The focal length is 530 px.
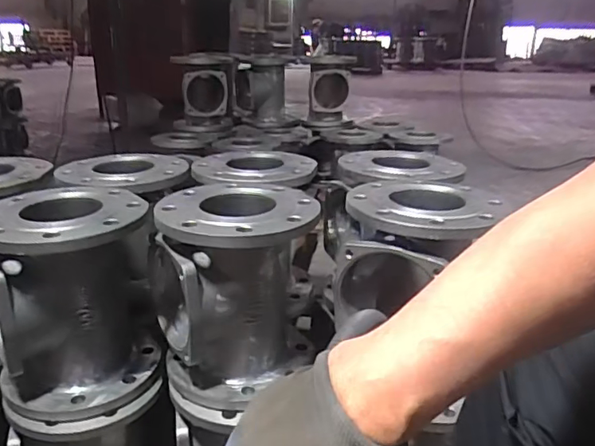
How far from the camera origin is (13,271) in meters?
0.62

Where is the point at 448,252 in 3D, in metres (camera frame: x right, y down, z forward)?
(0.183, 0.035, 0.652)

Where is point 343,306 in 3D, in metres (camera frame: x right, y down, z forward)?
(0.063, 0.114, 0.733)

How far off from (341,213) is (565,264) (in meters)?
0.73

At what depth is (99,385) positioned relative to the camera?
2.284 feet

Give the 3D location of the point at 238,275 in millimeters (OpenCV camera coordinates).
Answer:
(-77, 69, 685)

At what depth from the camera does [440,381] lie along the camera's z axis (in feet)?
0.98

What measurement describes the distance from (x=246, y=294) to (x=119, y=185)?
0.908 feet

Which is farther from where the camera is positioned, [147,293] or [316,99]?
[316,99]

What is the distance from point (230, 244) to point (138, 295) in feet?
1.06

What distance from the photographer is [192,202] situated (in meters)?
0.72

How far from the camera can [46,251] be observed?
58.9 centimetres

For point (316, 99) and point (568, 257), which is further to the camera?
point (316, 99)

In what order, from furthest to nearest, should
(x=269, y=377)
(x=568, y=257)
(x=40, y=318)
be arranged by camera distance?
(x=269, y=377) > (x=40, y=318) > (x=568, y=257)

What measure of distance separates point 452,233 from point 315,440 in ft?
1.32

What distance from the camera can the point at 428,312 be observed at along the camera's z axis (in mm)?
321

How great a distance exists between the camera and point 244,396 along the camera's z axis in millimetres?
700

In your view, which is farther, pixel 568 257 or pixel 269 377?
pixel 269 377

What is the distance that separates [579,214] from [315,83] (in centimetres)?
179.6

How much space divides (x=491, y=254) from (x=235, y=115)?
1.89m

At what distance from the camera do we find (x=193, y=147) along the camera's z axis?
1.71m

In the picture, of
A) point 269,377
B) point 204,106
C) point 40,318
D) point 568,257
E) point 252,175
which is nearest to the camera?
point 568,257

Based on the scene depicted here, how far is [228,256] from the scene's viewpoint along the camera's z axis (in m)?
0.67
